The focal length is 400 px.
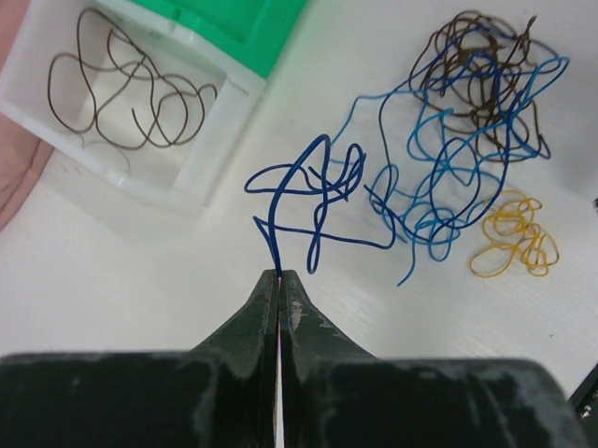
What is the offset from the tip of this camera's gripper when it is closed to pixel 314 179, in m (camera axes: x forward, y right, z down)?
(0.179, 0.019, -0.055)

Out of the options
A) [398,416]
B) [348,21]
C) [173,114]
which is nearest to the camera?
[398,416]

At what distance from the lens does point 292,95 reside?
0.33 m

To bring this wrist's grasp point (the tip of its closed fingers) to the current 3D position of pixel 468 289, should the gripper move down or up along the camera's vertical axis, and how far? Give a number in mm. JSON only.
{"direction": "down", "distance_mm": 30}

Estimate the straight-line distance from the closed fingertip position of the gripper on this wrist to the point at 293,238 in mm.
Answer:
183

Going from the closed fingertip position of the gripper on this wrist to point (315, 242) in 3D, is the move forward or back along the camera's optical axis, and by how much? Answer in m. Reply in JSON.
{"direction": "forward", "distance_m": 0.178}

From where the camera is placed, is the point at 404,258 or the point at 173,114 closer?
the point at 404,258

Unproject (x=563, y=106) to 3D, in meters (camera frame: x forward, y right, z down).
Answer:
(0.287, 0.185, -0.082)

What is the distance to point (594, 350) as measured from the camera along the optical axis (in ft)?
0.93

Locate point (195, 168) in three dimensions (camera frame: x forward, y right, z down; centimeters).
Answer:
(31.1, -8.0, -4.3)

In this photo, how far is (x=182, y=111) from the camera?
1.156 feet

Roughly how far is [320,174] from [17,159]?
28.5 centimetres

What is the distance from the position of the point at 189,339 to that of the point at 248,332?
0.961ft

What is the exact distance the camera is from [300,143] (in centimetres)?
33.1

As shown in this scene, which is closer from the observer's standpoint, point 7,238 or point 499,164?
point 499,164

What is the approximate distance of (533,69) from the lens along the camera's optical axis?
0.29 metres

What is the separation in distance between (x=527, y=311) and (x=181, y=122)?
0.31 metres

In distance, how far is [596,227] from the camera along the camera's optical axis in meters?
0.28

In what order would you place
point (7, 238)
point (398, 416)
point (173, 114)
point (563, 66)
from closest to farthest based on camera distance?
point (398, 416) < point (563, 66) < point (173, 114) < point (7, 238)

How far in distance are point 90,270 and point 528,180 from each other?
15.00 inches

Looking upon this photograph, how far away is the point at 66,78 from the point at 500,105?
348 mm

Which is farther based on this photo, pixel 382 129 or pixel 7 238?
pixel 7 238

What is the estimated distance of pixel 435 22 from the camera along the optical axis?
0.31m

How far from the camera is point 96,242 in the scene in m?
0.38

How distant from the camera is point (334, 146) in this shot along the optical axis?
32.4 centimetres

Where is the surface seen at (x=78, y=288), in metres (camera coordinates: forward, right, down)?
(0.382, -0.214, 0.063)

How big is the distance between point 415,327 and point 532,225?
0.11 meters
